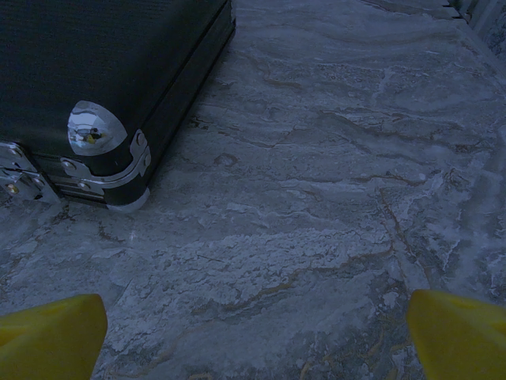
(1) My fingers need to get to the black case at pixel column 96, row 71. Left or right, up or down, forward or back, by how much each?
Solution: left: 7.0 cm / up: 6.2 cm / forward: 7.4 cm
